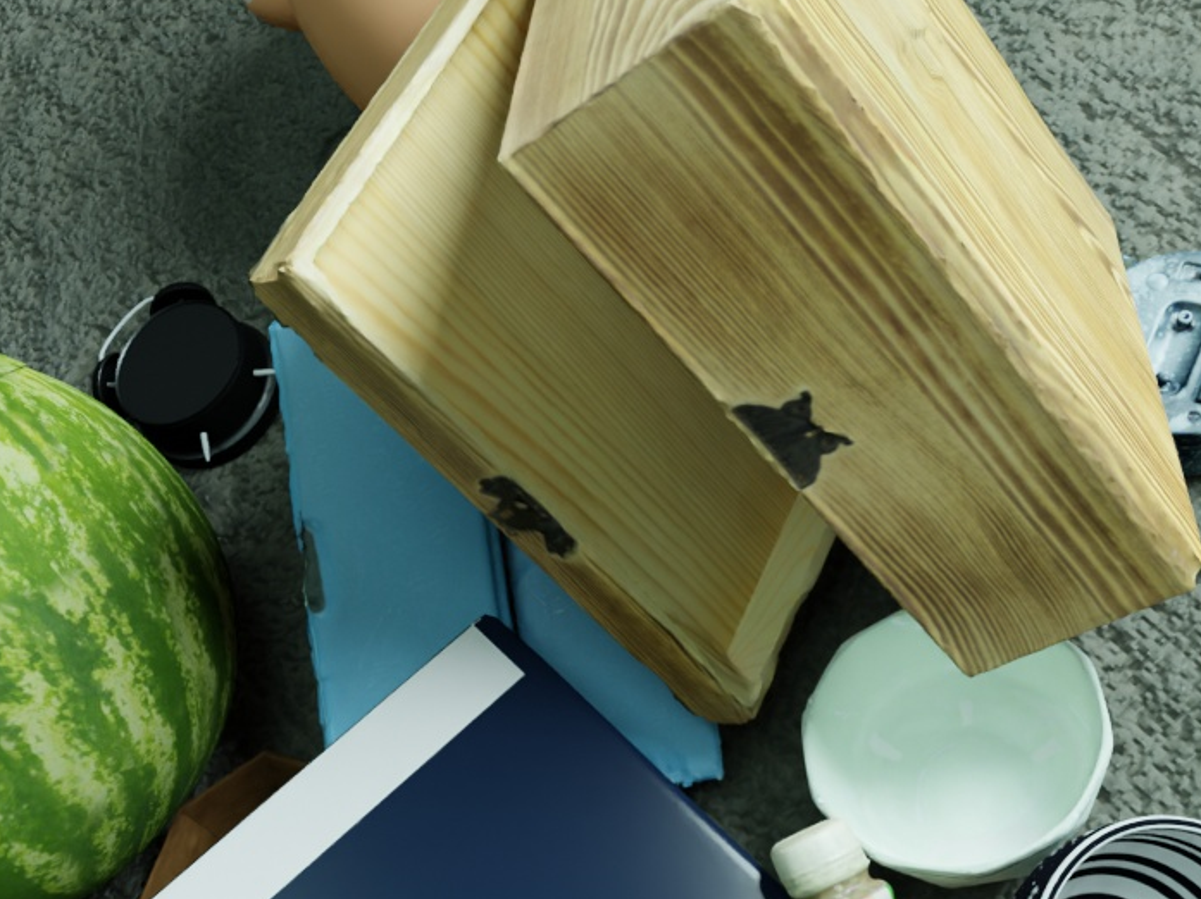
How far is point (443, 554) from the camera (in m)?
0.67
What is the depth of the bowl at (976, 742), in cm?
63.1
